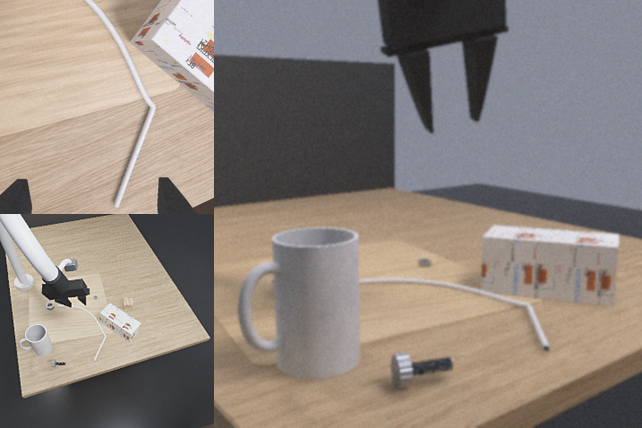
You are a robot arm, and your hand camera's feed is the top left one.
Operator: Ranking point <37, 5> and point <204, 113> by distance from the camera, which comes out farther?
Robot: point <204, 113>
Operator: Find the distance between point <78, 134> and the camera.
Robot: 32.3 centimeters
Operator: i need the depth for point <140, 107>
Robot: 33.1 centimeters
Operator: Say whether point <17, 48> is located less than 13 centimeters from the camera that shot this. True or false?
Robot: false
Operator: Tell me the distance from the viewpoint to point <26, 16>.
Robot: 29.3 centimeters
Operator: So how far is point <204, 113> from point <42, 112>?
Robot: 18.1 centimeters
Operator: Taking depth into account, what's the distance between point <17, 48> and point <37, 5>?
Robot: 4.6 centimeters
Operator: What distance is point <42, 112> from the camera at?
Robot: 31.1 centimeters
